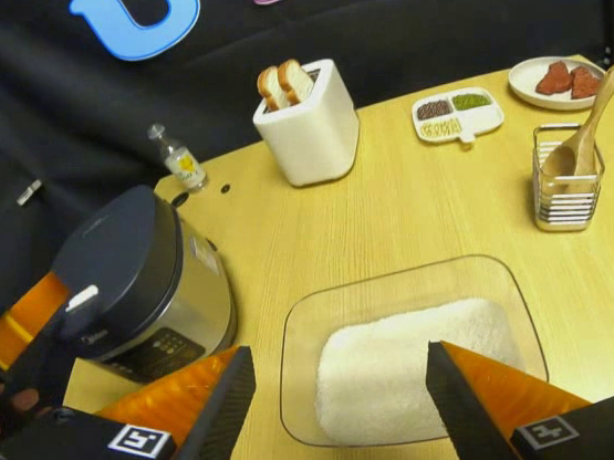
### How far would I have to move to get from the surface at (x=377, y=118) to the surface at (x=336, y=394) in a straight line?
58.2 cm

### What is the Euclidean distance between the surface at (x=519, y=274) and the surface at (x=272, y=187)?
47.6 cm

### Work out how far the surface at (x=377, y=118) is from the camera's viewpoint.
68.0 cm

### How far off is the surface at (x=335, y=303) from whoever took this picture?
42.8 cm

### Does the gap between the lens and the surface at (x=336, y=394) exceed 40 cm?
No

